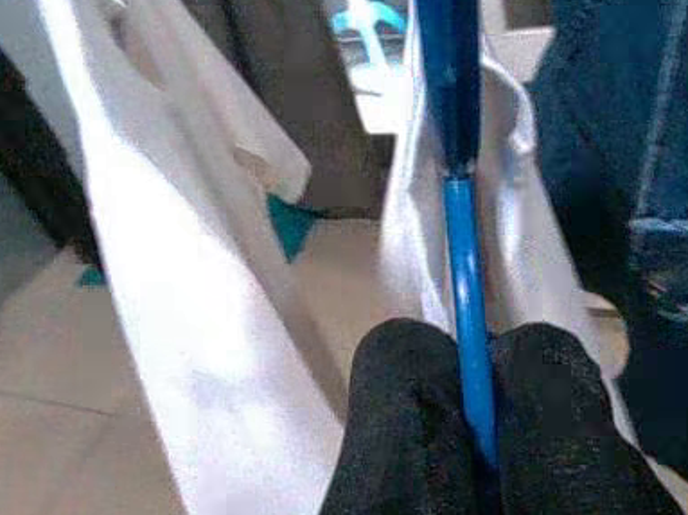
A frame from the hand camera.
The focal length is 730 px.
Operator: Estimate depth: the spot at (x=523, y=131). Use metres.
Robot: ~0.116 metres
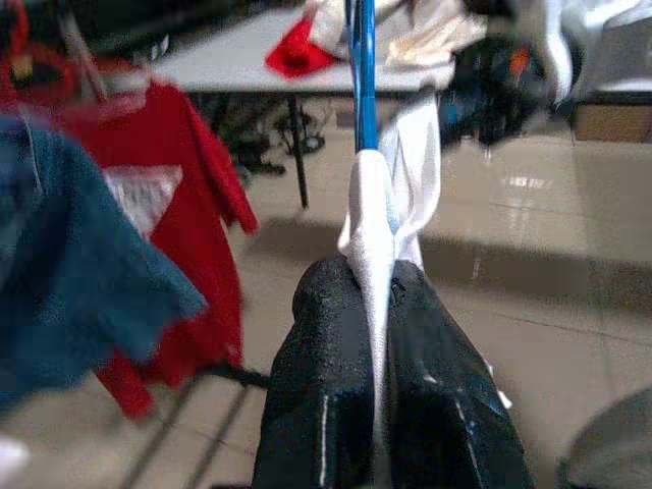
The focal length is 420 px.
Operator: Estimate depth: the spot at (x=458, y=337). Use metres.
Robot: ~0.066 metres
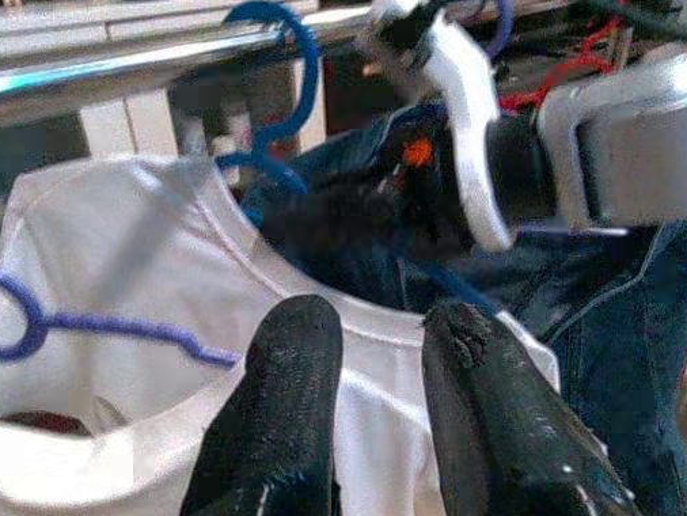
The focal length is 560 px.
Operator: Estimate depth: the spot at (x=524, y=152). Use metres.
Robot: ~0.226 metres
